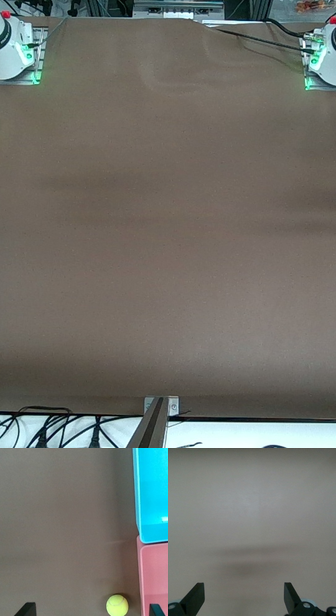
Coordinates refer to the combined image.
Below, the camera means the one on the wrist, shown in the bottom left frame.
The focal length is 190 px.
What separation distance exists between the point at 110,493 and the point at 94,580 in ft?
0.85

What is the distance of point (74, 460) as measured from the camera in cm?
46.7

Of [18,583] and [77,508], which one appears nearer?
[77,508]

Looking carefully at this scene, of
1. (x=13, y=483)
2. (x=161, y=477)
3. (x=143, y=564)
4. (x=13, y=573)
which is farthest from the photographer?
(x=13, y=573)

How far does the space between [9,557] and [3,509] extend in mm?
136

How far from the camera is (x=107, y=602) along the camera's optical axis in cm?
55.7

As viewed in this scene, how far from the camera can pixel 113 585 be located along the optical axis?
56.9 centimetres

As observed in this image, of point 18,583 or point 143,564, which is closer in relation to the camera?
point 143,564

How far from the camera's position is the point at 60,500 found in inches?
19.70

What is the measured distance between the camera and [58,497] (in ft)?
1.64

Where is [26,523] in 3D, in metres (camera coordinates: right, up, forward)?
(-0.149, 0.022, 0.528)

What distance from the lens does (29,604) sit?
14.6cm

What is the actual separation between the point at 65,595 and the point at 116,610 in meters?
0.16

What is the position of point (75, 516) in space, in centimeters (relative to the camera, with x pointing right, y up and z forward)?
(-2.1, 3.9, 51.0)

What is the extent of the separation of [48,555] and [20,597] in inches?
6.85

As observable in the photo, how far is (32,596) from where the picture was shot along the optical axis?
603mm

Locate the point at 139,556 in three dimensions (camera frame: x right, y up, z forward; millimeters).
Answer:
(139, -60, 468)

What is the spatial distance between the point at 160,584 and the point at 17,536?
436mm

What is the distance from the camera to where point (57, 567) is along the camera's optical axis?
56.3 centimetres

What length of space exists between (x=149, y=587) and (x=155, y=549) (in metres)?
0.13

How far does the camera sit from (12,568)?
0.58 meters

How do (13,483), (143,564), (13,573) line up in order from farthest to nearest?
(13,573) > (143,564) > (13,483)

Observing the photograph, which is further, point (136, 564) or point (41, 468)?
point (136, 564)
